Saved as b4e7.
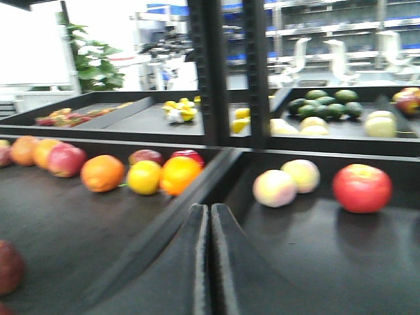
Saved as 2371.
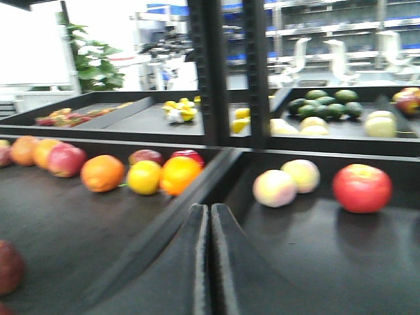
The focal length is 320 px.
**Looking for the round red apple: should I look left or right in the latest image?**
Left.

